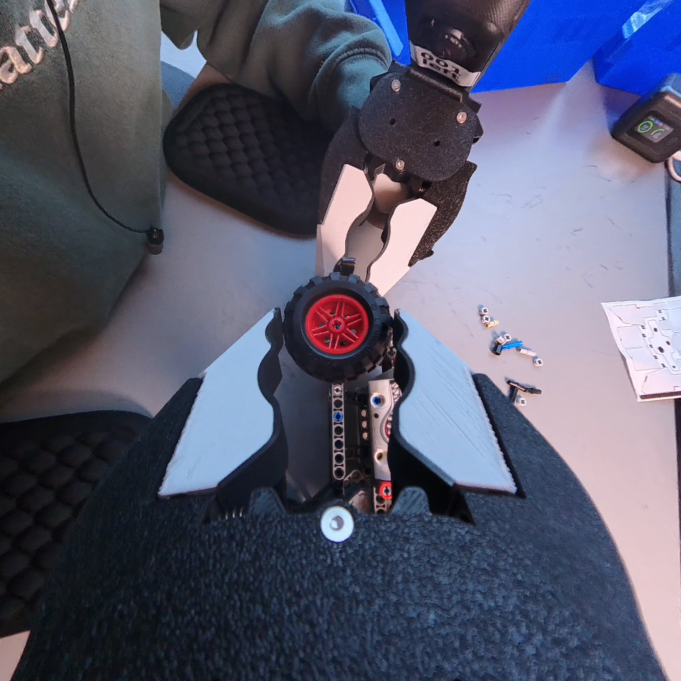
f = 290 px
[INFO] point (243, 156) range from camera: 273 millimeters
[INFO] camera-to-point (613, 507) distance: 255 millimeters
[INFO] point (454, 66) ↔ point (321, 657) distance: 212 millimeters
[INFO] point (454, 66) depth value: 140 millimeters
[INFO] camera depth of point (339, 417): 160 millimeters
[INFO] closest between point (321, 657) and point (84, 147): Point (321, 657)
